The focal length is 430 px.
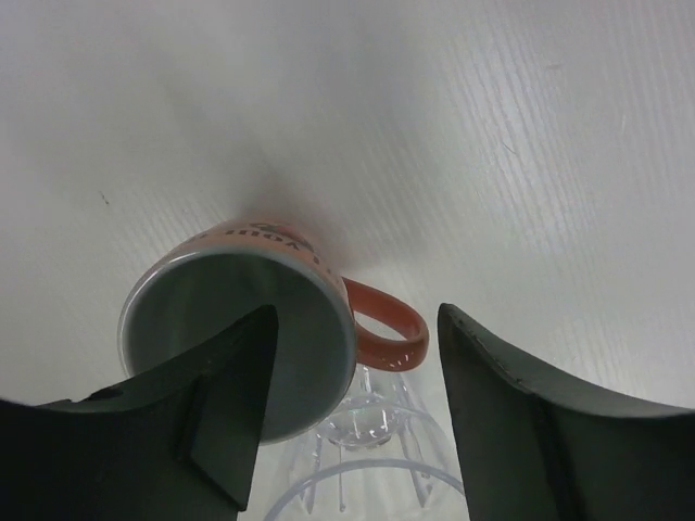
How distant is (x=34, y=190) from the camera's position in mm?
188

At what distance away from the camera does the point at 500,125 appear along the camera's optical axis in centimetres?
18.8

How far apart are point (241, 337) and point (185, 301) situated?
27 mm

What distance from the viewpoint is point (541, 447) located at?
65mm

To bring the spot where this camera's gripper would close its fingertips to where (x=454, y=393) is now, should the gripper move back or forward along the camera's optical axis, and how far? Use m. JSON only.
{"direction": "back", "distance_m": 0.025}

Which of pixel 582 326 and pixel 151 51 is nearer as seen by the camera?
pixel 151 51

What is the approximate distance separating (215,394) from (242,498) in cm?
3.9

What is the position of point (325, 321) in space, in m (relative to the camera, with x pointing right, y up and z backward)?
(-0.008, -0.018, -0.126)

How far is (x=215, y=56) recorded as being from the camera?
17.4 cm

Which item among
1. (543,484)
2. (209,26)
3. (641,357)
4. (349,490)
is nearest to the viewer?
(543,484)

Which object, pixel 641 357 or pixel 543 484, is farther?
pixel 641 357

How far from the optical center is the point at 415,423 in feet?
0.783

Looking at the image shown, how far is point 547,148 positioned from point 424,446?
174mm

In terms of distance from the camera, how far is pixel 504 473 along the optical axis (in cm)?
8.2

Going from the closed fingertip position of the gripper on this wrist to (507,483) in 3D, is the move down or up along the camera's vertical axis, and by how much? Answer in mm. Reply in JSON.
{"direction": "down", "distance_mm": 23}

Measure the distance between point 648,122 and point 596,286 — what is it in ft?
0.265

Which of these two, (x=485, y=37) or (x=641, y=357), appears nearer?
(x=485, y=37)

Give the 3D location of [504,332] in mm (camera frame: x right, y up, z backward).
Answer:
(80, -38, -223)

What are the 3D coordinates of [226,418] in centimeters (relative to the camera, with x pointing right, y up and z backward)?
(-2.9, -3.6, -9.6)

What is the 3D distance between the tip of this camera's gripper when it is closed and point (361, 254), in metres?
0.060

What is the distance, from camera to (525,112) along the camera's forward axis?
187 mm

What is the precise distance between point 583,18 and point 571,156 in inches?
2.23

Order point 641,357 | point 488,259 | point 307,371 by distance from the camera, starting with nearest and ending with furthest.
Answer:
point 307,371 → point 488,259 → point 641,357

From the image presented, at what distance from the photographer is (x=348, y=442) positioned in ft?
0.781

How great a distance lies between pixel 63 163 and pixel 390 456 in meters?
0.225

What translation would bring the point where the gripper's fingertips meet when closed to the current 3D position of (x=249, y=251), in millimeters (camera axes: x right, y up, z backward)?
(-29, 22, 35)

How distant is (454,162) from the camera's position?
7.58 inches
